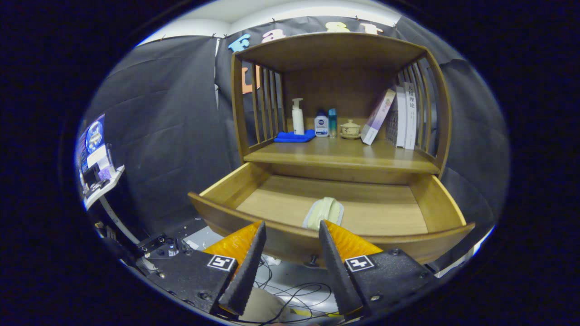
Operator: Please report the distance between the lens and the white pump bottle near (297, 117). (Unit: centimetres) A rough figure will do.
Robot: I'd say 59 centimetres.
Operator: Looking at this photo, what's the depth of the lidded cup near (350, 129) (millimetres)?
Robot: I'd estimate 532 millimetres.
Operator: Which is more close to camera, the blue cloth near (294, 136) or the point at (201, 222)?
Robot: The blue cloth near (294, 136) is closest.
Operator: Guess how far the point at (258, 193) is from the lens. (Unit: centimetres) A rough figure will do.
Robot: The camera is 44 centimetres from the point at (258, 193).
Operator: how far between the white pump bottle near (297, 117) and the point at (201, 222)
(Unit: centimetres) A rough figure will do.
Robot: Looks like 108 centimetres.
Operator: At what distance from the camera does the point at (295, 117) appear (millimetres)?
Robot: About 590 millimetres from the camera.
